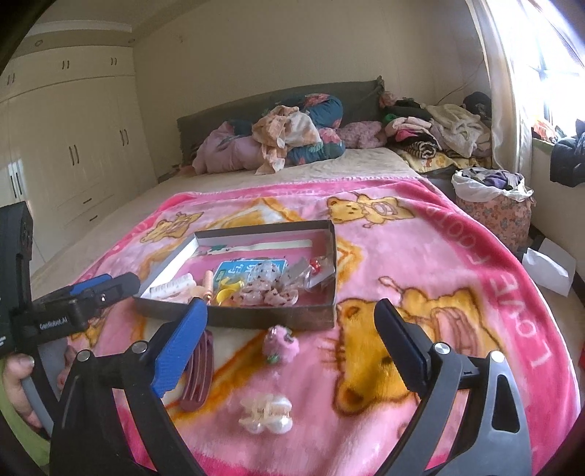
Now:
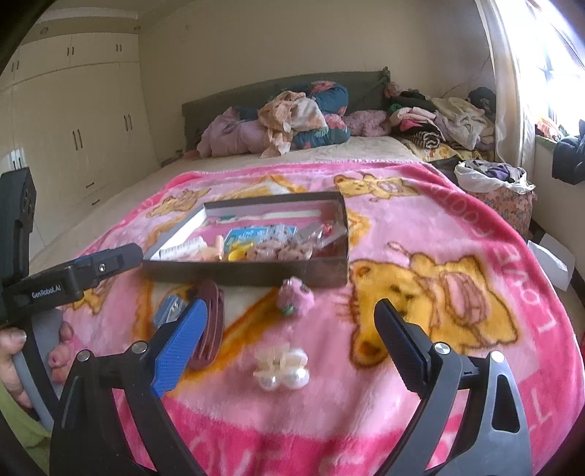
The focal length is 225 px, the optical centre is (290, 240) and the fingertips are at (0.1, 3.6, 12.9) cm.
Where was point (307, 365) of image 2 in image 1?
[291, 413]
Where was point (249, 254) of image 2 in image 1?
[235, 298]
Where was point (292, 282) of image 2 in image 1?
[276, 331]
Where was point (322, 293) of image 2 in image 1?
[309, 337]
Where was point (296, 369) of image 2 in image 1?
[279, 417]
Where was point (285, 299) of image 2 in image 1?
[269, 348]
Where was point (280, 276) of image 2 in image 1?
[267, 321]
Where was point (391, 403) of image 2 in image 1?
[369, 449]
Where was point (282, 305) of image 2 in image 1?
[267, 353]
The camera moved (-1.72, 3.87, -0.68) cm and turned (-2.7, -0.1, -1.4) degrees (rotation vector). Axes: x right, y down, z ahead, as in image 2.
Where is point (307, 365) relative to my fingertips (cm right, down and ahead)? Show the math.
Same point in image 1: (291, 413)
Lens distortion: too large to triangulate
Estimated depth ~ 17.4 cm
Right of the camera ~ 1.5 cm
Down from the camera ~ 10.9 cm
From the fingertips = (right, down, depth) - fingertips = (1.5, 10.9, 17.4) - (0.1, 3.6, 12.9) = (1.4, 7.3, 4.5) cm
If I closed now, would that point be between the fingertips? no
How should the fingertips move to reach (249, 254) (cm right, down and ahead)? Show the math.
Same point in image 1: (235, 298)
Lens distortion: too large to triangulate
Estimated depth ~ 26.8 cm
Right of the camera = (x - centre x) * depth / focal length = (249 - 290) * 26.8 / 225 = -4.9 cm
Down from the camera = (y - centre y) * depth / focal length = (254 - 240) * 26.8 / 225 = 1.7 cm
From the fingertips = (right, down, depth) - fingertips = (-4.9, 1.7, 26.8) - (0.1, 3.6, 12.9) = (-5.0, -1.9, 13.9) cm
If I closed now, would that point be between the fingertips? no
